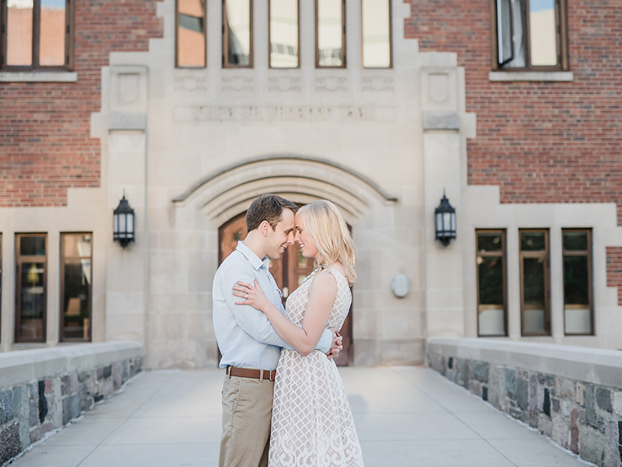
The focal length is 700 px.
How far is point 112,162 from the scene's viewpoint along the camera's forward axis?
1023cm

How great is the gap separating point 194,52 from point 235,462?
340 inches

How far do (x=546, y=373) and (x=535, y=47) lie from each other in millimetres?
6612

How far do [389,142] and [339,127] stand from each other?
785 millimetres

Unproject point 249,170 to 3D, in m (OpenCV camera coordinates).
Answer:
(-0.90, -0.92, 10.38)

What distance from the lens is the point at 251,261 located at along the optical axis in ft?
10.0

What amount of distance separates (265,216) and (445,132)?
25.2 ft

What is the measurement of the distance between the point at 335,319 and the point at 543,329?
27.0 ft

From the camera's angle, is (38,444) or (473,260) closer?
(38,444)

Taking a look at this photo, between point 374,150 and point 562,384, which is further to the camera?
point 374,150

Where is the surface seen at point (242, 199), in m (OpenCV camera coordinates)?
(-1.02, -0.50, 10.48)

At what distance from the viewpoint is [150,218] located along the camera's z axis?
34.0 ft

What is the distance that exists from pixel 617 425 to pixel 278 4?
8182 mm

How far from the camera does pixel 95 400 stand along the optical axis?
23.9 feet

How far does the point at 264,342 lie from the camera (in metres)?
2.95

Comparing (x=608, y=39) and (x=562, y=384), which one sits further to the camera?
(x=608, y=39)

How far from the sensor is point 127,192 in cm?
1023

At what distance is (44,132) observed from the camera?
1042 centimetres

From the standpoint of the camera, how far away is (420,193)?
1045 centimetres

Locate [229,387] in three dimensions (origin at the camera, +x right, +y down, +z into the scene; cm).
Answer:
(-35, 66, 302)

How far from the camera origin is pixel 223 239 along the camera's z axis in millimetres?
10701
